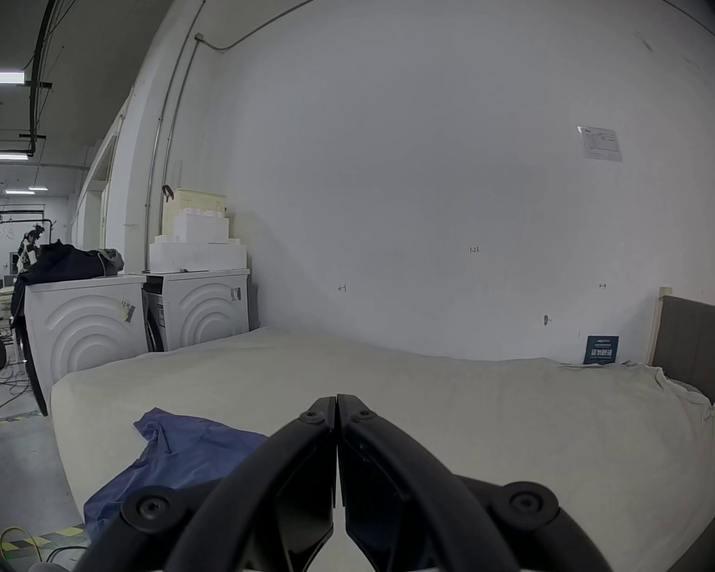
Judging by eye, the surface at (192,284) is 1.155 meters from the camera.
Along the camera's viewing axis, the surface at (247,184) is 1.639 meters out.
In this image, the depth of the surface at (155,456) is roughly 0.352 meters.
Measured from the camera, the surface at (166,329) is 1.016 meters away.
Looking at the surface at (347,117) and the surface at (418,369), what sits nearer the lens is the surface at (418,369).
The surface at (449,352) sits 1.142 meters from the camera.
The actual distance between the surface at (155,456) and the surface at (347,117) is close to 1.618 meters.
